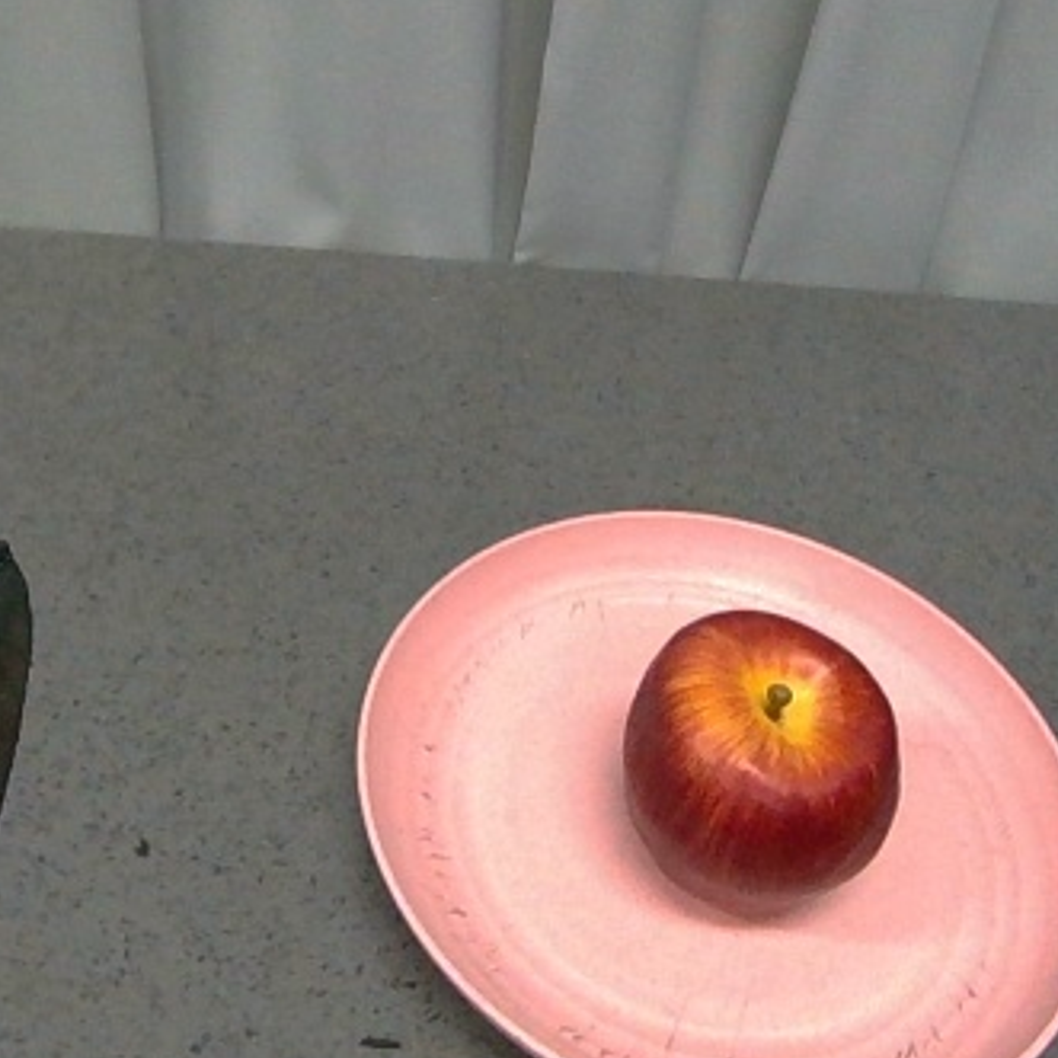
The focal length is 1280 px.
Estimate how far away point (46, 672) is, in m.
0.449
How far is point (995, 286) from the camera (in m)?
0.704
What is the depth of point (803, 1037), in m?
0.348
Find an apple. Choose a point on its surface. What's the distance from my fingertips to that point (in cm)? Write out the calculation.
Where the fingertips would meet: pixel (557, 582), depth: about 10.2 cm
Apple: pixel (762, 739), depth: about 34.7 cm
Forward = object depth - fingertip depth = 34.7 - 10.2 = 24.5 cm
Right of the fingertips: about 8.1 cm
Down from the fingertips: about 8.8 cm
Distance = sqrt(forward^2 + right^2 + down^2) = sqrt(24.5^2 + 8.1^2 + 8.8^2) = 27.3 cm
